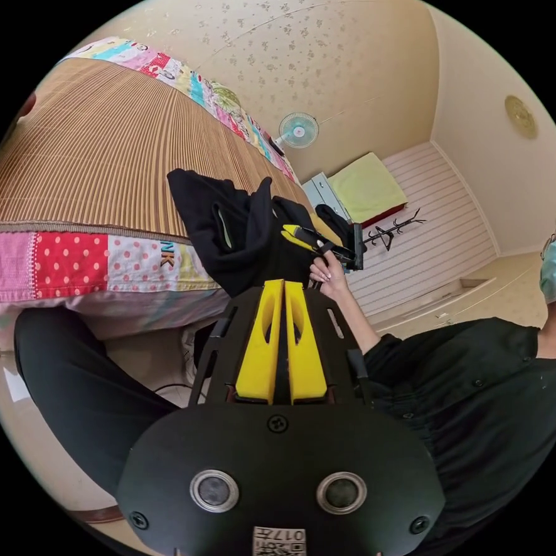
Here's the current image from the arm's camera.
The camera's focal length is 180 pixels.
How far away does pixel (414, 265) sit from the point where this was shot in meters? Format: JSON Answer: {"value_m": 2.28}
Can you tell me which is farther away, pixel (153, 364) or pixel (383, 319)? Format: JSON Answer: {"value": "pixel (383, 319)"}
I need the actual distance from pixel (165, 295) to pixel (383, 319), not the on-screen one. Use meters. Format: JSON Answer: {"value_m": 2.94}
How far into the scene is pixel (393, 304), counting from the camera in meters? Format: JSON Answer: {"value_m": 2.46}
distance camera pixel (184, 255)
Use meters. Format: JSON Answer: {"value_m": 0.29}
